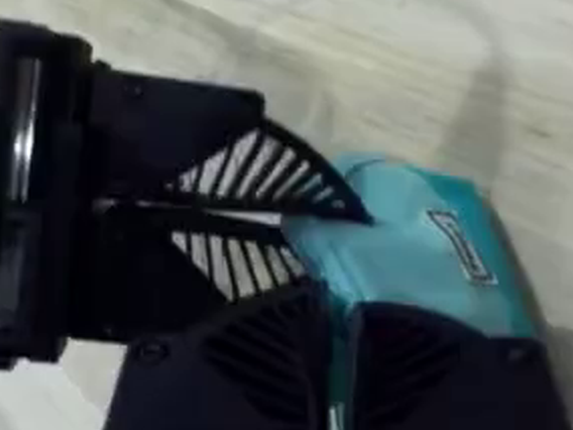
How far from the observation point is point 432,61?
1.153ft

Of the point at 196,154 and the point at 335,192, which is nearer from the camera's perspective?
the point at 196,154

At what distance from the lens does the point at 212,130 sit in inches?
9.38

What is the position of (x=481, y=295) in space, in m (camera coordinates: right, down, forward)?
(0.072, 0.030, 0.267)

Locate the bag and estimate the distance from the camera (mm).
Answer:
(432, 237), 277 mm

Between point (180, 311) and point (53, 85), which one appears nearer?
point (53, 85)

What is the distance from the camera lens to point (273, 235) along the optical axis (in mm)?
261

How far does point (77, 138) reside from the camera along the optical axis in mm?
222

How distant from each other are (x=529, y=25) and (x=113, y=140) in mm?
197

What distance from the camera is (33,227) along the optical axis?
22.1cm

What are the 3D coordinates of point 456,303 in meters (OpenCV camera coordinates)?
(0.060, 0.032, 0.258)

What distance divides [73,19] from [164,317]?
345 millimetres

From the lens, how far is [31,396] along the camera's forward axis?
45.7 centimetres

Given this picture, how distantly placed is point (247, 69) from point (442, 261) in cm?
19.7

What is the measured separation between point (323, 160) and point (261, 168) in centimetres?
2.3

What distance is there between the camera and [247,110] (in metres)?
0.239

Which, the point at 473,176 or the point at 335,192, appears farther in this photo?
the point at 473,176

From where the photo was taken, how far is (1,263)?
0.219 metres
